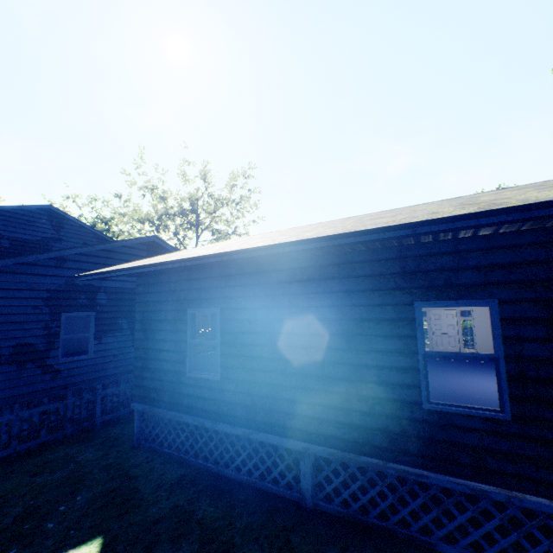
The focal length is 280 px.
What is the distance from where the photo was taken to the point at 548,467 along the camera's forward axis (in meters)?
3.45

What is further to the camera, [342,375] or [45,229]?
[45,229]

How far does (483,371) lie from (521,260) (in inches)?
335

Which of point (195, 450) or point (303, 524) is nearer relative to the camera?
point (303, 524)

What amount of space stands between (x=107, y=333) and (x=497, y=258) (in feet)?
38.1

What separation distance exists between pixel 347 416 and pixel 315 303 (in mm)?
1978

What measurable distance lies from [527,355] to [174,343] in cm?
677

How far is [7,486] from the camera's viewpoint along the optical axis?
5734 mm

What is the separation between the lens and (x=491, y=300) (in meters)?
3.86

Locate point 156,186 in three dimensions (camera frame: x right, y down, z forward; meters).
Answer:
(-15.11, -11.40, 34.91)

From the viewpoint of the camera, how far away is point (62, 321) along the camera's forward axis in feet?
29.8

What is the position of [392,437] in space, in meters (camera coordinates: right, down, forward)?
(1.82, 2.53, 4.34)

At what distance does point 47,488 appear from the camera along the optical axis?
564 centimetres

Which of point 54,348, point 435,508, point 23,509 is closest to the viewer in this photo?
point 435,508

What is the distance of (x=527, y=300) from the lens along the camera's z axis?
368 centimetres

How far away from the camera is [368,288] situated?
4707mm

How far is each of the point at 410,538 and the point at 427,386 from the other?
2.29 meters

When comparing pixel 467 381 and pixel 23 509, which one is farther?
pixel 467 381

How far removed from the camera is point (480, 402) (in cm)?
706

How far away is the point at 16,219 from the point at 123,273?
51.2 feet

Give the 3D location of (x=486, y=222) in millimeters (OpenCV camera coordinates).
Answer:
(2258, -579, 2967)

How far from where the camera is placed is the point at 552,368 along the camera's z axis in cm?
350

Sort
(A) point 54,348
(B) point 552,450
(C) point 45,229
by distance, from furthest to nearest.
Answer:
(C) point 45,229, (A) point 54,348, (B) point 552,450
